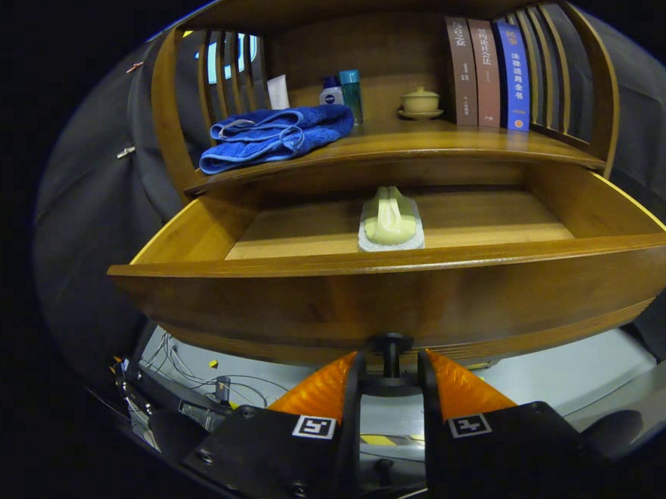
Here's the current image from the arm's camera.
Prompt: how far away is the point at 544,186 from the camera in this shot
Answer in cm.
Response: 25.5 cm

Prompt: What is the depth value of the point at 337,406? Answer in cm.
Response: 8.2 cm

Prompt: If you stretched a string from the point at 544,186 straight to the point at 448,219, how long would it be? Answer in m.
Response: 0.178 m

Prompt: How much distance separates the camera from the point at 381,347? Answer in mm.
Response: 132 mm

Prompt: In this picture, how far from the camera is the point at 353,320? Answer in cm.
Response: 13.1 cm

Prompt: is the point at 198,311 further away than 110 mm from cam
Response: yep

